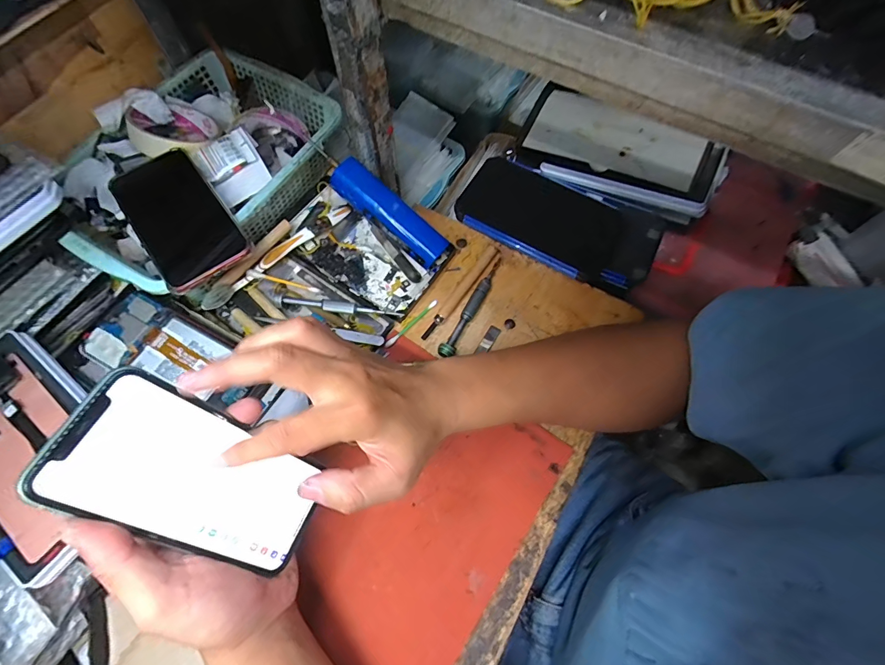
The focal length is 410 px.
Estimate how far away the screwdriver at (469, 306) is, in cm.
42.2
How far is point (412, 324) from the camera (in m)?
0.416
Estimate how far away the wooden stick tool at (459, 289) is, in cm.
43.1
